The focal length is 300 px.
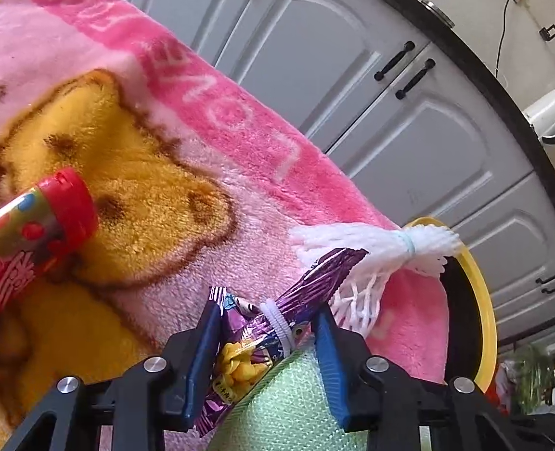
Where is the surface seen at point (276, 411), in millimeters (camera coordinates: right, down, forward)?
(0, 60, 82)

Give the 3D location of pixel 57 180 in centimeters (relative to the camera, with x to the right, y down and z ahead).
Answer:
(-8.0, -1.8, 8.5)

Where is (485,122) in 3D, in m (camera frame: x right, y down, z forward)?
(0.479, -0.239, 0.526)

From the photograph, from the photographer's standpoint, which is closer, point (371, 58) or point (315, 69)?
point (371, 58)

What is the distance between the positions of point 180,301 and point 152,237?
0.108 feet

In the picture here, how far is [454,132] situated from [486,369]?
0.511 meters

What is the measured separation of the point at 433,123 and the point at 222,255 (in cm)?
64.9

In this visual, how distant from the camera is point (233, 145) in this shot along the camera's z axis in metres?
0.188

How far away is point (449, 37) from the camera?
44.1 cm

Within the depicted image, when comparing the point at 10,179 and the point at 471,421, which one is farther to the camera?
the point at 10,179

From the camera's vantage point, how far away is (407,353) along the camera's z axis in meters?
0.173

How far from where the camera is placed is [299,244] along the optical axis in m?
0.167

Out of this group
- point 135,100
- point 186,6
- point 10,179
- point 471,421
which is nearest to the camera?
point 471,421

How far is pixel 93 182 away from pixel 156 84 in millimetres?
98

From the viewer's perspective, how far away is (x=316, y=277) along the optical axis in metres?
0.110

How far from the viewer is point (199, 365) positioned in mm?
78

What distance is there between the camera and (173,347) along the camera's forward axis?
0.277 ft

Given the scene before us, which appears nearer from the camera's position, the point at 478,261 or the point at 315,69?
the point at 315,69

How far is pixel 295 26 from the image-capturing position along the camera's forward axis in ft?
1.916

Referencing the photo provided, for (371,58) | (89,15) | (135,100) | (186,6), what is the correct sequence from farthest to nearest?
(186,6), (371,58), (89,15), (135,100)

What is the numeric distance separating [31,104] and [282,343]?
19.1 centimetres

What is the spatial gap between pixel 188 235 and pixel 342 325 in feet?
0.299

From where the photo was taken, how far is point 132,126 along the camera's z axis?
6.06 inches
